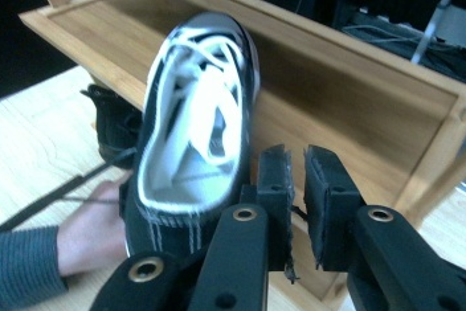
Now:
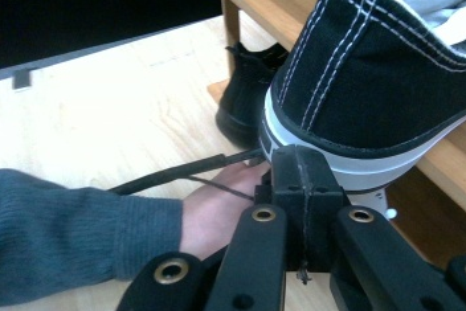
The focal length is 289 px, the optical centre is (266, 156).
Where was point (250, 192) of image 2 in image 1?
[112, 202]
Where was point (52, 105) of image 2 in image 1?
out of view
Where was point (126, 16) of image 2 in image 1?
[8, 71]
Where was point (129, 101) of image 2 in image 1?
[14, 153]
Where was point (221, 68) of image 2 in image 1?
hidden
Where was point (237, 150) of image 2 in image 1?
[124, 173]
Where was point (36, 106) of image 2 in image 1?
out of view
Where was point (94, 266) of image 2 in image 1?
out of view
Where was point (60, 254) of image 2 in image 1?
out of view
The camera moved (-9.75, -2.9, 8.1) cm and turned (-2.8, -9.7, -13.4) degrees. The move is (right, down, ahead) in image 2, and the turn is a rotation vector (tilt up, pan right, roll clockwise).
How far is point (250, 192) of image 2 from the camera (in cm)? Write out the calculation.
In image 1: (112, 202)
Lens distortion: small
With the camera's turn undone = (112, 202) rotated by (2.8, 9.7, 13.4) degrees = (166, 156)
Disparity in x = 166 - 250 = -84 px
Pixels from centre = 166 - 266 = -100 px
Depth = (focal length * move right - pixels from centre * move ahead) / disparity = (289 * (-9.75) - (-100) * 8.1) / (-84) = (-2817.75 - (-810)) / (-84) = -2007.75 / (-84) = 23.9 cm
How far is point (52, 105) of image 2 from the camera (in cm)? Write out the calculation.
In image 1: out of view, so can't triangulate
Depth by eye ≈ 41.0 cm
